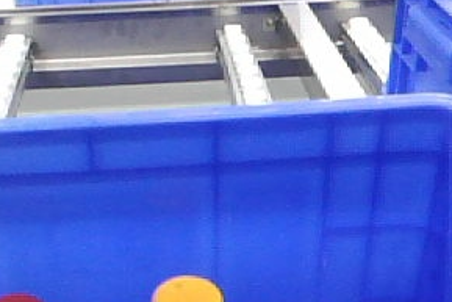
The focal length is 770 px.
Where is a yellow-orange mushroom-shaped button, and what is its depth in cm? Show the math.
Position in the image: (190, 298)
Endpoints: (152, 299), (222, 299)
Size in the image = 222 - 152 = 70 px
Physical size: about 3.8 cm
Depth = focal length * physical size / size in the image = 770 * 3.8 / 70 = 41.8 cm
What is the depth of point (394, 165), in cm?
44.5
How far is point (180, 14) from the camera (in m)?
1.09
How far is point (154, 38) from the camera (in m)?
1.10
